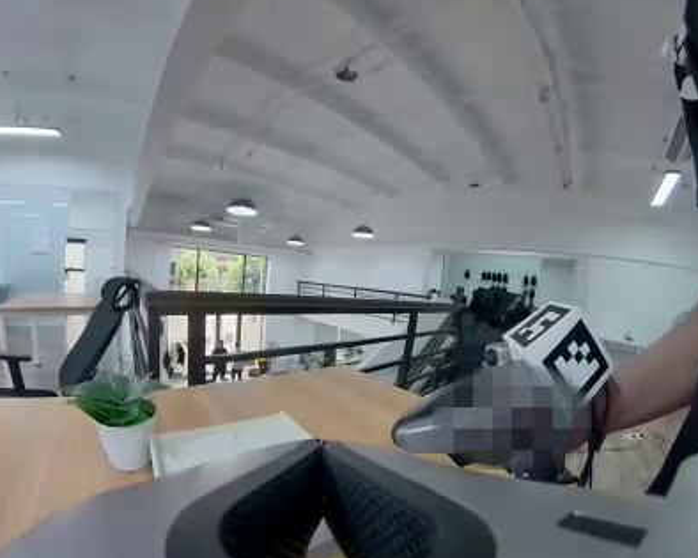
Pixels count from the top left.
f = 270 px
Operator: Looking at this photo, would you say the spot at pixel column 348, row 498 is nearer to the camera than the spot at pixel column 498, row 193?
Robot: Yes.
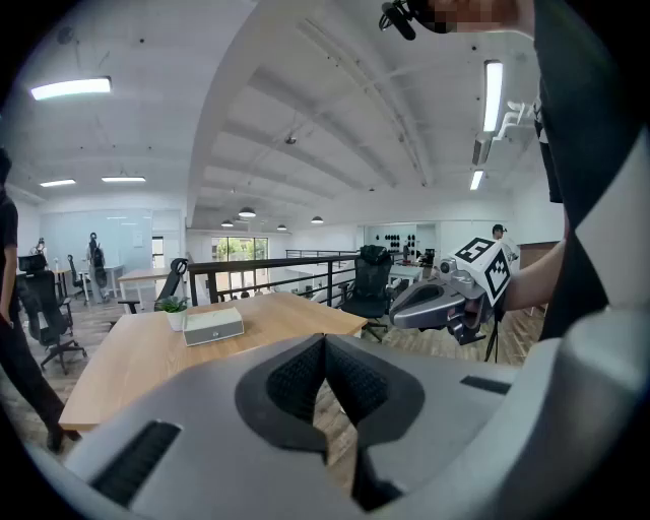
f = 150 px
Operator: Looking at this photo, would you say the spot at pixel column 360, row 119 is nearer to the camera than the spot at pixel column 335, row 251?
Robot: Yes.
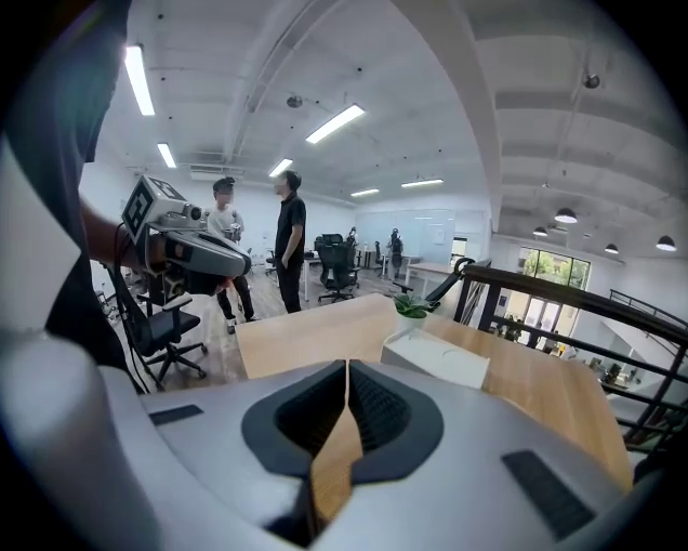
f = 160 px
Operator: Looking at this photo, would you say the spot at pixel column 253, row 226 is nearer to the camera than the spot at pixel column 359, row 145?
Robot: No.
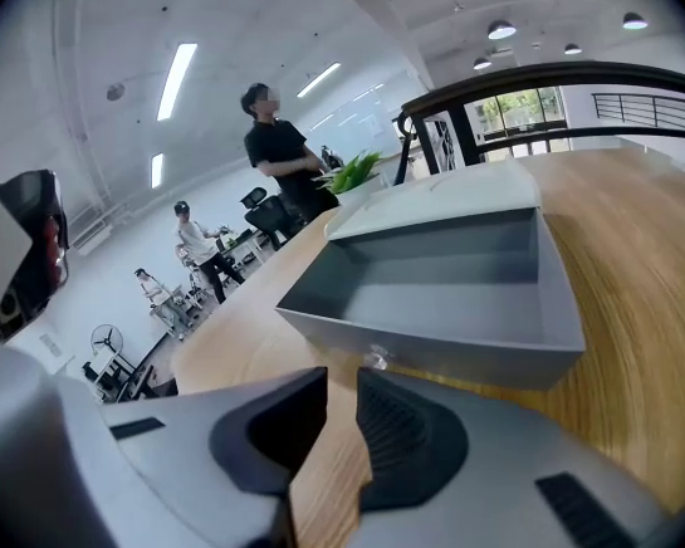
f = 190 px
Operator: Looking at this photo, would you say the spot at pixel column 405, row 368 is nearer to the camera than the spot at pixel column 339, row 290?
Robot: Yes.
